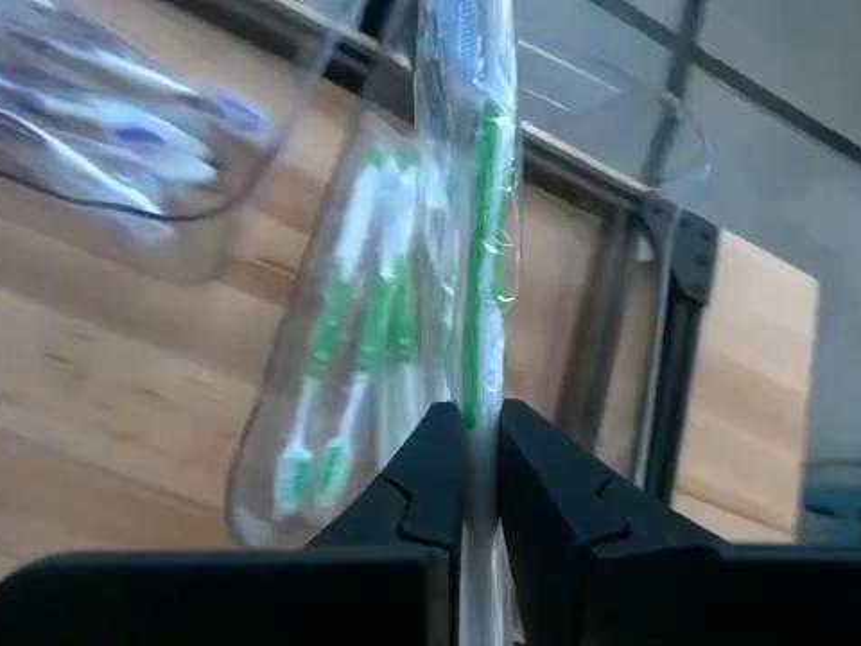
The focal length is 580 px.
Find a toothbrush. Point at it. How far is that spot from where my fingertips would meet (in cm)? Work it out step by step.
Where the fingertips would meet: pixel (485, 421), depth ≈ 10.9 cm
Toothbrush: pixel (296, 460), depth ≈ 27.9 cm
Forward = object depth - fingertip depth = 27.9 - 10.9 = 17.0 cm
Right of the fingertips ≈ -7.4 cm
Down from the fingertips ≈ 4.8 cm
Distance = √(forward² + right² + down²) = √(17.0² + (-7.4)² + 4.8²) = 19.2 cm
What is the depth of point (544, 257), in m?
0.355
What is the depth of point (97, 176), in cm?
26.5
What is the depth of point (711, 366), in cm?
36.0
